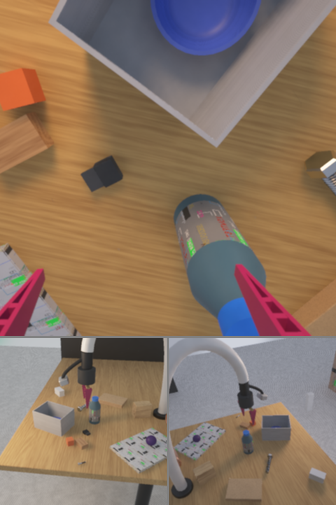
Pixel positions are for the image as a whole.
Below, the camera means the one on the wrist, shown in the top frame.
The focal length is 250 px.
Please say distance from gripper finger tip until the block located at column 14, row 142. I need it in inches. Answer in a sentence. From the fingertips, the distance to the block located at column 14, row 142 comes to 6.4 in.
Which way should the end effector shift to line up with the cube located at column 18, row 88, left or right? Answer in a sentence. The cube located at column 18, row 88 is positioned to the gripper's left.
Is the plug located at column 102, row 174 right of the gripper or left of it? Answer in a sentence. Relative to my fingers, the plug located at column 102, row 174 is on my left.
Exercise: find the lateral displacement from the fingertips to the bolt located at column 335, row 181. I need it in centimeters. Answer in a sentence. To be in line with the bolt located at column 335, row 181, the fingertips should slide 18.0 cm to the right.
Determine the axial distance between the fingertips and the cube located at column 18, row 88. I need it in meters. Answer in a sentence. To be level with the cube located at column 18, row 88, the gripper must still advance 0.113 m.
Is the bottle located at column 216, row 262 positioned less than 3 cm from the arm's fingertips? No.
